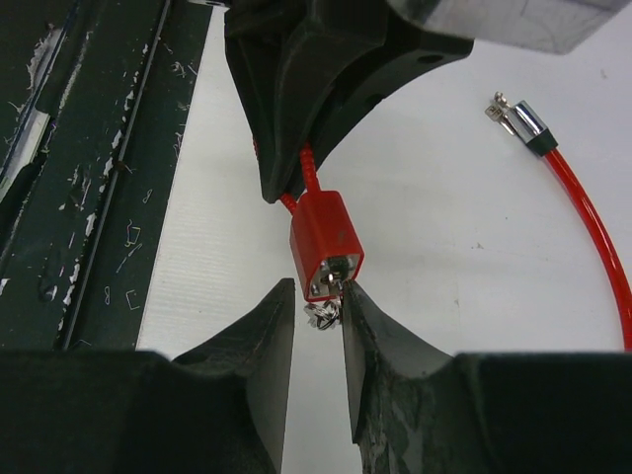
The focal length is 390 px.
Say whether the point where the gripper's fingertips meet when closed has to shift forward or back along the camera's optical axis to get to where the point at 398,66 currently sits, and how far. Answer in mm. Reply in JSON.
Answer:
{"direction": "back", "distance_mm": 31}

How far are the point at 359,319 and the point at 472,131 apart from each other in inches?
14.05

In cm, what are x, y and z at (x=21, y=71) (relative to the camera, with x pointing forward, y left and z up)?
(27.9, 21.8, 12.4)

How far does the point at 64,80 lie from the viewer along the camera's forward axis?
29.1 centimetres

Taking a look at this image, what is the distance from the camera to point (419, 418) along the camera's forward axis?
0.045 meters

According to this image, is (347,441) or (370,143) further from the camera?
(370,143)

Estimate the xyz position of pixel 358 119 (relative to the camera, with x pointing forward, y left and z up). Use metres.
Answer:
(0.155, -0.016, 0.049)

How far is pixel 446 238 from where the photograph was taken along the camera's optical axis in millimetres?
340

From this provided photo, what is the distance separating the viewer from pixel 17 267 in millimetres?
238

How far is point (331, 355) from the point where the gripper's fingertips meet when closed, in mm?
141

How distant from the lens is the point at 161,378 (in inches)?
1.35

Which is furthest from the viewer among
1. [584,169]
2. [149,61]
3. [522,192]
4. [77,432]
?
[584,169]

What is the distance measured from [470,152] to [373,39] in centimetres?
32.1

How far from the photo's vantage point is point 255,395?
0.061 m

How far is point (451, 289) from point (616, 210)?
24.6 centimetres

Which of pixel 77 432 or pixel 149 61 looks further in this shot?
pixel 149 61

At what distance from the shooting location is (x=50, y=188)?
0.855ft

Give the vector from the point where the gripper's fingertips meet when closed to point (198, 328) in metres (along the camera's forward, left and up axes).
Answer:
(0.108, 0.080, -0.039)

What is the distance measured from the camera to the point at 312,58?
0.109 metres

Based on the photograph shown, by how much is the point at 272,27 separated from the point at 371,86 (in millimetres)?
38

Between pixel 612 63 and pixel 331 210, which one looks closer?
pixel 331 210

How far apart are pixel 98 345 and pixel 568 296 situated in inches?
15.41

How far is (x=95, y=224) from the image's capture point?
26.5cm

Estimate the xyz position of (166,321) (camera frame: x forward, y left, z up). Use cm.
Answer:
(25.3, 10.1, -5.3)

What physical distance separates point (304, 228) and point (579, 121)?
464mm

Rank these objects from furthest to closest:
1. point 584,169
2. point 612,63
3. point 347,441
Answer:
1. point 612,63
2. point 584,169
3. point 347,441

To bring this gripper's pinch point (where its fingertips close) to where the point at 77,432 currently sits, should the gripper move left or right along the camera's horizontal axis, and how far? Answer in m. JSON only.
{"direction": "left", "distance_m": 0.019}
